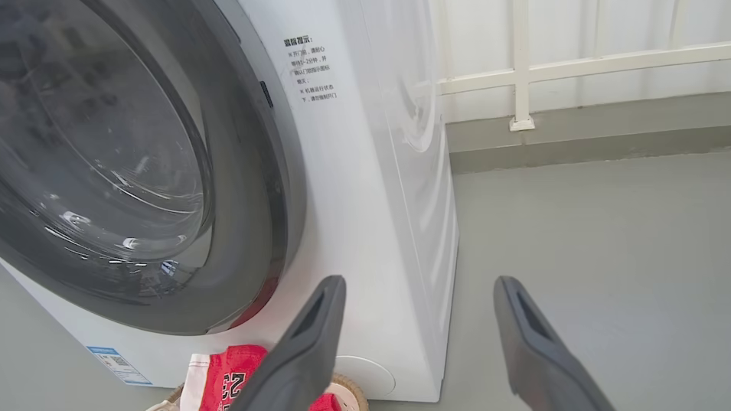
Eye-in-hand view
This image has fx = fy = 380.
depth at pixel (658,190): 736 millimeters.
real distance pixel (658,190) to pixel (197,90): 875 millimeters.
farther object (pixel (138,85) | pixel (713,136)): Pixel (713,136).
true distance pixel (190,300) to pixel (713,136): 1096 millimeters.
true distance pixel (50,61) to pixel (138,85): 92 millimeters.
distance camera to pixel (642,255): 611 millimeters.
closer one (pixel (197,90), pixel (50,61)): Pixel (197,90).
